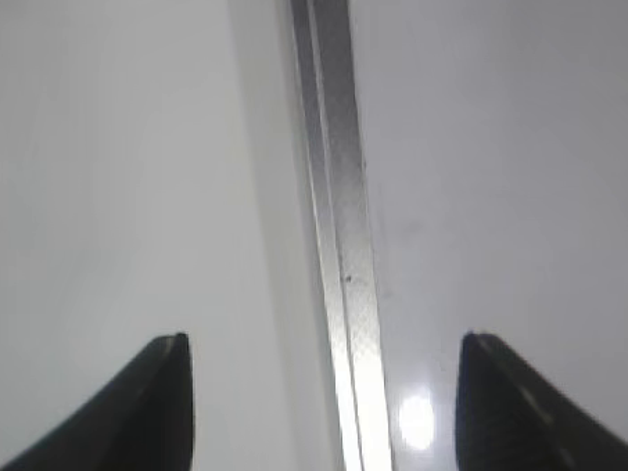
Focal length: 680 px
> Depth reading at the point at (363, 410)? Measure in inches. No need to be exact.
10
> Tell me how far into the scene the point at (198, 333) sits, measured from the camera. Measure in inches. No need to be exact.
9
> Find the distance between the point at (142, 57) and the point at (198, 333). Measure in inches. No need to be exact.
4
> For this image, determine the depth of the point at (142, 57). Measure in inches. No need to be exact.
8
